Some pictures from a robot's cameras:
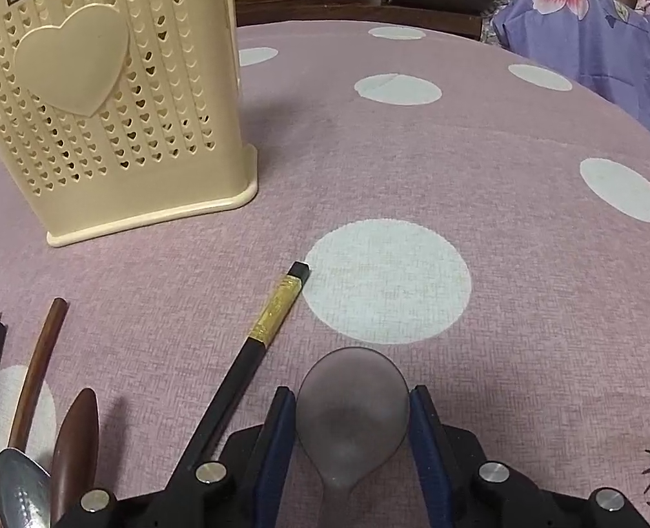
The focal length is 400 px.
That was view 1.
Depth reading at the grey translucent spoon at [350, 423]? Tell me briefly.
That's 10.2 cm.
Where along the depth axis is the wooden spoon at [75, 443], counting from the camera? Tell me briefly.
The depth is 9.8 cm.
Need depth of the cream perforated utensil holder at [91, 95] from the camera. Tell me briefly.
Close to 14.0 cm.
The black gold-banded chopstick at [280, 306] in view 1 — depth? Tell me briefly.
The black gold-banded chopstick at [280, 306] in view 1 sits about 15.0 cm away.
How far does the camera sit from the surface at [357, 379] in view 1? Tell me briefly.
Estimated at 10.8 cm.
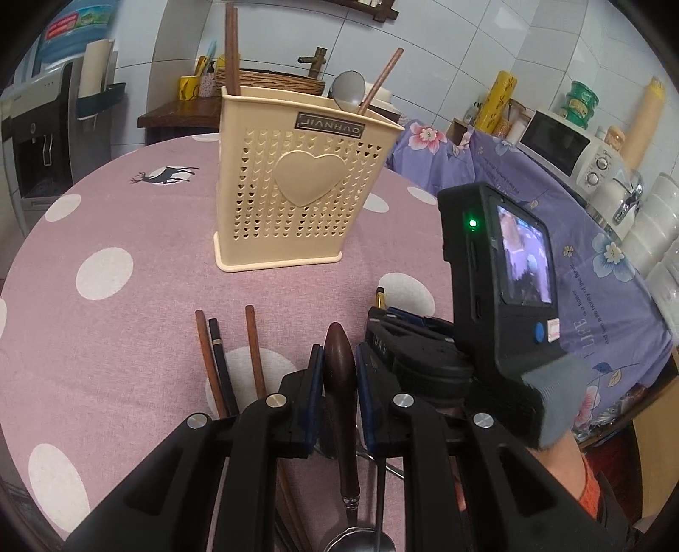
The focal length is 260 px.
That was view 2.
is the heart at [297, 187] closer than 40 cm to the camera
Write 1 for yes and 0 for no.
1
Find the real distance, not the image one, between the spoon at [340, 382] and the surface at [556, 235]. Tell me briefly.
Just about 82.2 cm.
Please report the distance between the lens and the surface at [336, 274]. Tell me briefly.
That's 26.8 cm.
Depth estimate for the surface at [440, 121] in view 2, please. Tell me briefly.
107.6 cm, roughly.
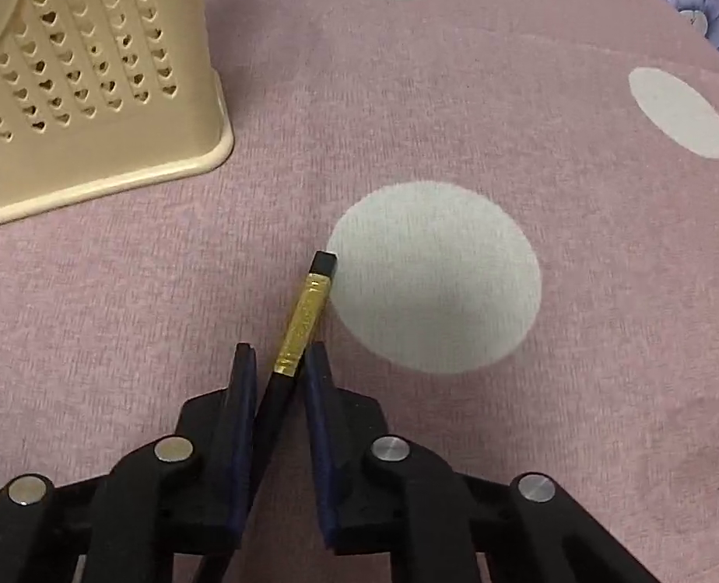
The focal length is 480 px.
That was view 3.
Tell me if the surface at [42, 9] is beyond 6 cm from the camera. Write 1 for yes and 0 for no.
1
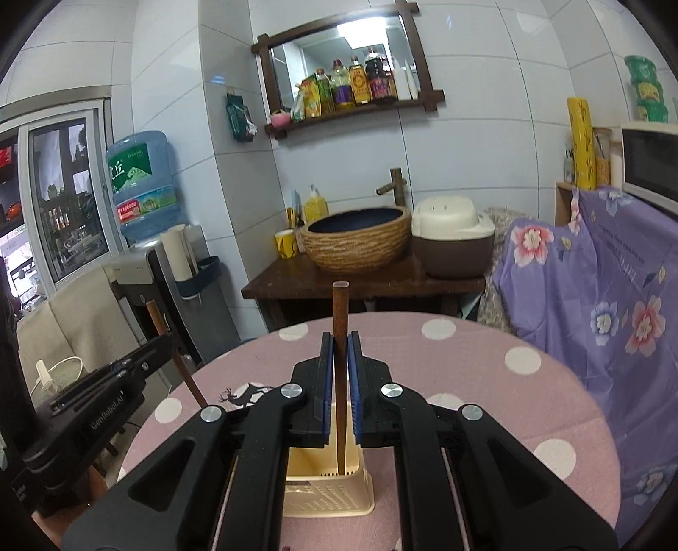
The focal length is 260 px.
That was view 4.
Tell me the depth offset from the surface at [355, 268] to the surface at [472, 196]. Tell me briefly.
18.1 cm farther.
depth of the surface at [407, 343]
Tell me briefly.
Depth: 47.6 cm.
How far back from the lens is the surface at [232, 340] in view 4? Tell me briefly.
104.9 cm from the camera.
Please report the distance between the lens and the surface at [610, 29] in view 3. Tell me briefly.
The depth is 23.5 cm.
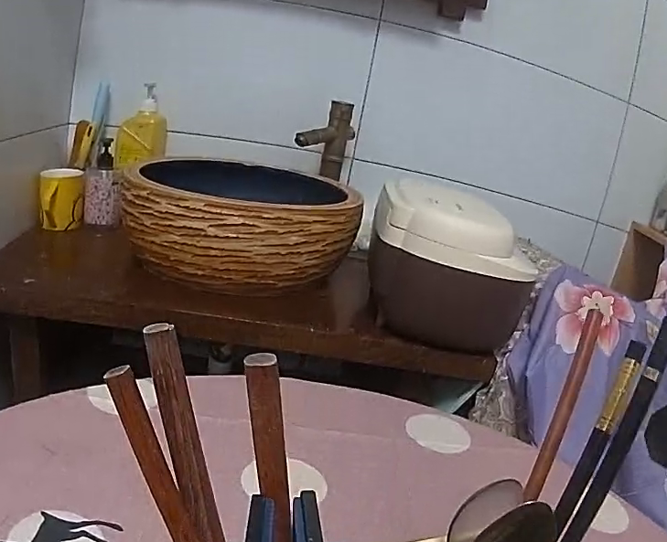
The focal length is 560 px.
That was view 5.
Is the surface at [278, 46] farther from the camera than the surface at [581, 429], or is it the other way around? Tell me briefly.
The surface at [278, 46] sits farther back.
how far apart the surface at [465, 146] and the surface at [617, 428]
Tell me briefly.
roughly 102.0 cm
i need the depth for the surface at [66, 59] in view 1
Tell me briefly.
Somewhere near 12.3 cm.
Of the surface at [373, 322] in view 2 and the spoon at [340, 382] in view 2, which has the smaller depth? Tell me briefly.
The spoon at [340, 382] in view 2 is nearer.
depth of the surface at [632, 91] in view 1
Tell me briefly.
Approximately 49.7 cm.
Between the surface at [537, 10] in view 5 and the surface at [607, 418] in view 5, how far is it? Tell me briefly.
Roughly 111.2 cm.
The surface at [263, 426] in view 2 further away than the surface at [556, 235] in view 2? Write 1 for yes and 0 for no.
0
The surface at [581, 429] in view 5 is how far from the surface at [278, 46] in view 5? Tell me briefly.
Close to 87.1 cm.
